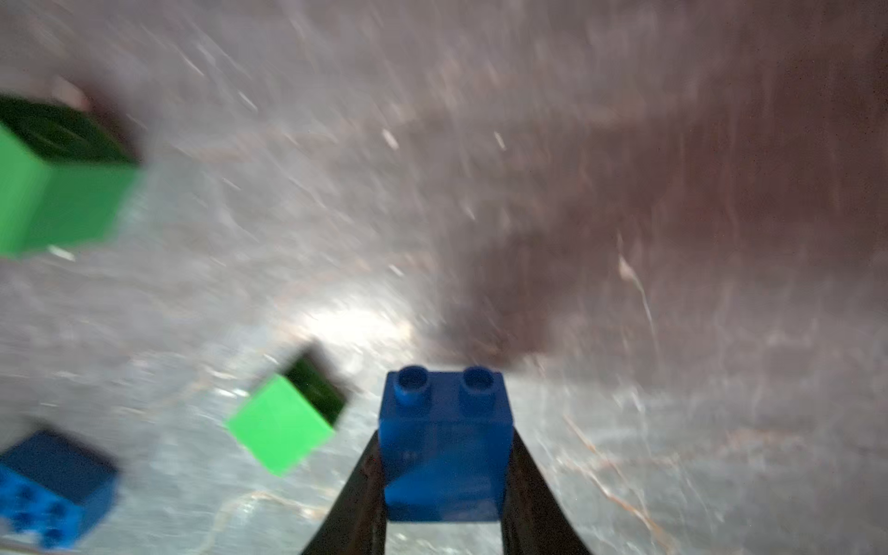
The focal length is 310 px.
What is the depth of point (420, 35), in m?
0.102
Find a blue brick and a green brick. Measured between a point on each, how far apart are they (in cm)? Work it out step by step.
Blue brick: at (445, 413), depth: about 7.6 cm
Green brick: at (285, 421), depth: about 12.6 cm
Offset in the image plane: about 6.8 cm
Depth offset = 12.6 - 7.6 = 5.0 cm
Distance = sqrt(offset in the image plane^2 + depth offset^2) = sqrt(6.8^2 + 5.0^2) = 8.4 cm
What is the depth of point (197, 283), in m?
0.133
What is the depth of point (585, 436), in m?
0.130
